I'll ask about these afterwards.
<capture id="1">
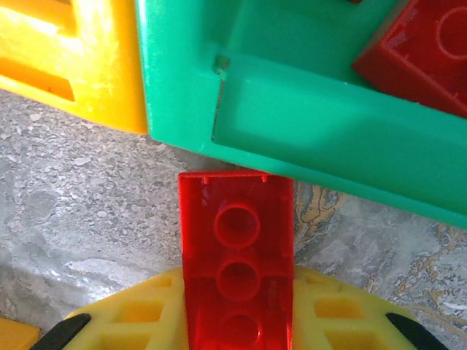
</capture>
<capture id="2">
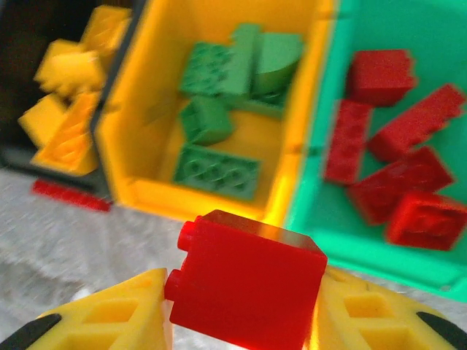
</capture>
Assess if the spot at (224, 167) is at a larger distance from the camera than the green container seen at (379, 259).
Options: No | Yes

Yes

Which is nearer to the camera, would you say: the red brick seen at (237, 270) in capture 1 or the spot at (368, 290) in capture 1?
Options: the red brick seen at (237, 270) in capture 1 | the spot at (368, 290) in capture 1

the red brick seen at (237, 270) in capture 1

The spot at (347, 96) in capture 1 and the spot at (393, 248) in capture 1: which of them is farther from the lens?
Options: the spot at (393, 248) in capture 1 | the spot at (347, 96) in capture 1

the spot at (393, 248) in capture 1

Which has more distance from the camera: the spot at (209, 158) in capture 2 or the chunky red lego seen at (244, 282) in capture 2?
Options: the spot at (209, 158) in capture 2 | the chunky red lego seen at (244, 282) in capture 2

the spot at (209, 158) in capture 2

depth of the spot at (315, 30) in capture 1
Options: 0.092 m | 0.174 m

0.092 m

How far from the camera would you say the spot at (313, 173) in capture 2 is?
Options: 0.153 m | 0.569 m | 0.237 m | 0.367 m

0.153 m

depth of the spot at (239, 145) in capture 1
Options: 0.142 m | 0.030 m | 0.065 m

0.065 m

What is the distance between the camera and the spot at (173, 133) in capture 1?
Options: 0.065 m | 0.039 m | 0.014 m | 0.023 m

0.065 m

